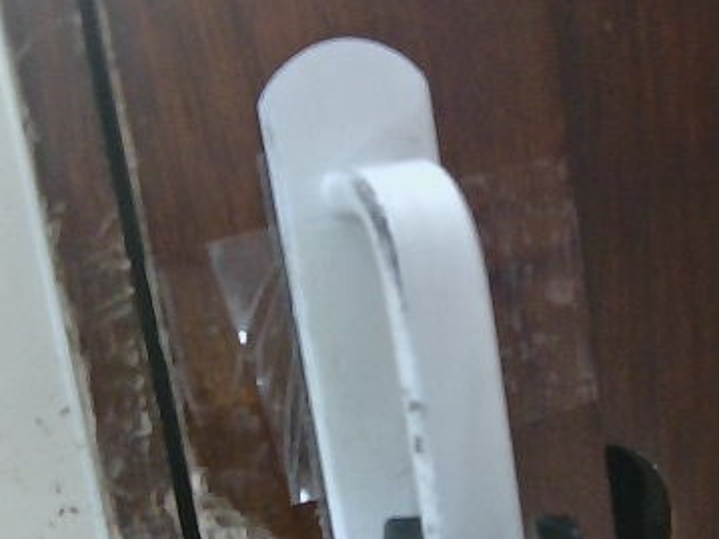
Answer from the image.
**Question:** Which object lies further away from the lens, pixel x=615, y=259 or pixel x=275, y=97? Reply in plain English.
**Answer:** I'd go with pixel x=615, y=259.

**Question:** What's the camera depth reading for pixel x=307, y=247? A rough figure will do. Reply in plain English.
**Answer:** Depth: 16 cm.

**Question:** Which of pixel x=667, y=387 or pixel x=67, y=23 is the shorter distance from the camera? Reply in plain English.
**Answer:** Pixel x=67, y=23 is in front.

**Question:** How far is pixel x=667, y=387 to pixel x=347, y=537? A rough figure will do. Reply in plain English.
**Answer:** Around 8 cm, point to point.

